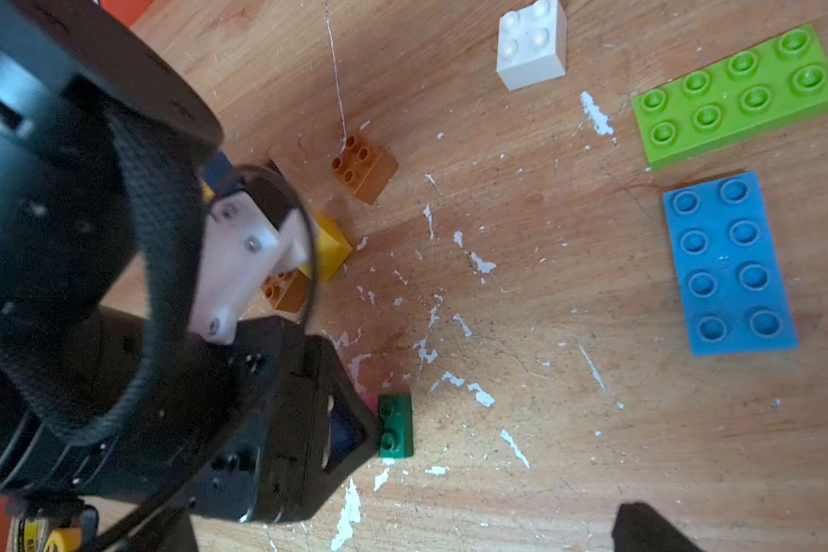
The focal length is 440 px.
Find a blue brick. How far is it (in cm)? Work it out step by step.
Location: (739, 317)
Edges: (707, 182), (746, 351)
Apparent size = √((746 − 707)² + (351 − 182)²) = 173 px
True size ≈ 6.4 cm
Depth = focal length × true size / apparent size = 440 × 6.4 / 173 = 16.3 cm
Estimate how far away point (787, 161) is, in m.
0.175
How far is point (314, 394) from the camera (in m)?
0.181
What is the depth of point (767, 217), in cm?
17.5
